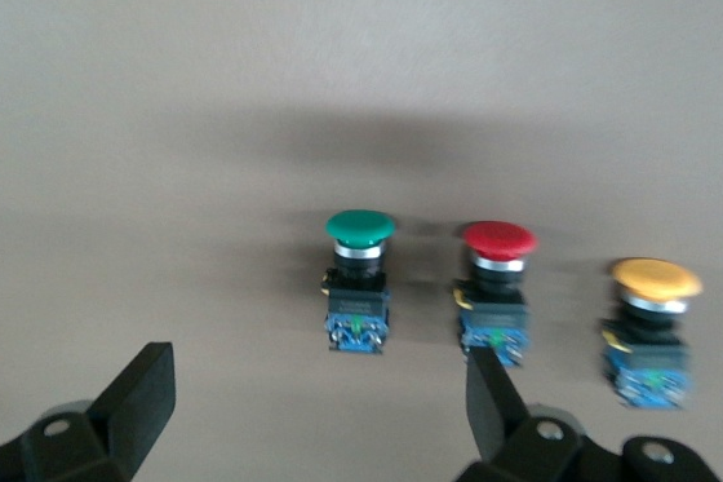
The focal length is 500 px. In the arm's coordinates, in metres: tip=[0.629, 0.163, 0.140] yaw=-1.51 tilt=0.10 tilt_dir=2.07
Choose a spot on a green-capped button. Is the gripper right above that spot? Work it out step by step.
Green-capped button: pixel (359, 229)
Spot straight below the gripper: (355, 252)
Offset right in the image ≈ 0.002 m
Offset up in the image ≈ 0.012 m
Image right, in the arm's axes = (cos(yaw), sin(yaw)) = (cos(-1.51), sin(-1.51)) = (0.061, -0.998)
Image up, in the arm's axes = (-sin(yaw), cos(yaw)) = (0.998, 0.061)
Move = offset right * image right + offset up * image up = 0.002 * (0.061, -0.998) + 0.012 * (0.998, 0.061) = (0.012, -0.001) m
New position = tip + move = (0.629, 0.163) + (0.012, -0.001) = (0.641, 0.162) m
Length of the move = sqrt(0.012^2 + (-0.001)^2) = 0.012 m
Lined up (within 0.02 m)? 0.012 < 0.02, so yes
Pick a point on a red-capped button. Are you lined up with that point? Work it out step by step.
Red-capped button: pixel (493, 239)
Spot straight below the gripper: (355, 252)
Offset right in the image ≈ 0.075 m
Offset up in the image ≈ 0.005 m
Image right, in the arm's axes = (cos(yaw), sin(yaw)) = (cos(-1.51), sin(-1.51)) = (0.061, -0.998)
Image up, in the arm's axes = (-sin(yaw), cos(yaw)) = (0.998, 0.061)
Move = offset right * image right + offset up * image up = 0.075 * (0.061, -0.998) + 0.005 * (0.998, 0.061) = (0.010, -0.075) m
New position = tip + move = (0.629, 0.163) + (0.010, -0.075) = (0.639, 0.088) m
Length of the move = sqrt(0.010^2 + (-0.075)^2) = 0.076 m
Lined up (within 0.02 m)? 0.076 >= 0.02, so no
